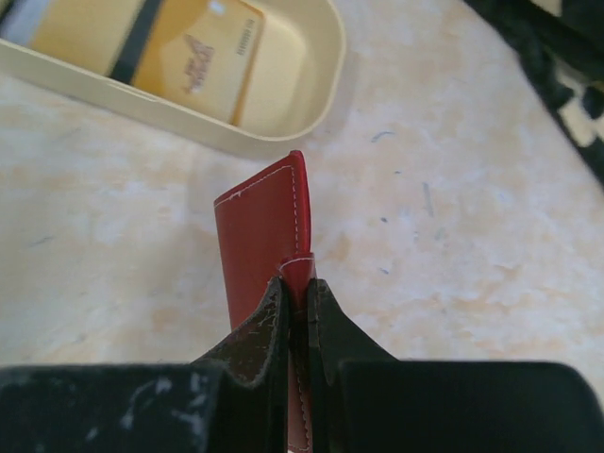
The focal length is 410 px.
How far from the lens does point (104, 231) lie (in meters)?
0.220

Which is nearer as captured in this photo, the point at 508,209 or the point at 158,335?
the point at 158,335

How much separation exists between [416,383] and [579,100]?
0.396 metres

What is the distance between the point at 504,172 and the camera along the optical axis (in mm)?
312

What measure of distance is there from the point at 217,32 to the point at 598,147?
31.7 centimetres

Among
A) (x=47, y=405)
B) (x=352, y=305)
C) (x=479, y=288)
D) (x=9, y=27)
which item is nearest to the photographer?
(x=47, y=405)

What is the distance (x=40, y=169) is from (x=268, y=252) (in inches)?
5.57

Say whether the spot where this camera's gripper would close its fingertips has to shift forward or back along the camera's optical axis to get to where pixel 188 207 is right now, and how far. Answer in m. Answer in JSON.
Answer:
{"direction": "forward", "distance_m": 0.086}

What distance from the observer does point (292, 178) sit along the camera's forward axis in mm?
143

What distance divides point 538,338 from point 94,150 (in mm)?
328

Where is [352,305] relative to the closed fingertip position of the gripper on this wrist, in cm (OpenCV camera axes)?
(3.1, 2.9, 11.0)

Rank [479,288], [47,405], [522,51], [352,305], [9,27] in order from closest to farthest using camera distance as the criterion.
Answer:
[47,405], [9,27], [352,305], [479,288], [522,51]

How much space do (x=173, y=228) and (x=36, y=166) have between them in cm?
7.5

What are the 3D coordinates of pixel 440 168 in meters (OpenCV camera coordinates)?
(0.101, -0.042, 0.293)

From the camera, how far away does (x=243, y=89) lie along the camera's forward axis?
24.6 centimetres

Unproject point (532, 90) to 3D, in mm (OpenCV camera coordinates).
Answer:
(193, -114, 332)

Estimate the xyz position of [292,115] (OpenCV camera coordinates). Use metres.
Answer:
(-0.006, -0.069, 0.256)

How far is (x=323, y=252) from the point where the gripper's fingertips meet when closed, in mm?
109

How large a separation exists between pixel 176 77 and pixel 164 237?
88 millimetres

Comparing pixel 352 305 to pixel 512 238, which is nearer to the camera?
pixel 352 305

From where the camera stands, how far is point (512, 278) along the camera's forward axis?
30.2 cm

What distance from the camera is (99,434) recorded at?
31 millimetres

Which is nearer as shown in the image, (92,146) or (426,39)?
(92,146)

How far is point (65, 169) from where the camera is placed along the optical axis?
218 mm

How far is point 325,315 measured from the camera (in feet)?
0.341

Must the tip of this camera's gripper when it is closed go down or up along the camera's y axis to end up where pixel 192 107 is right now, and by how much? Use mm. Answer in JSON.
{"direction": "up", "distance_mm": 87}

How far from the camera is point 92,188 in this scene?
0.221 m
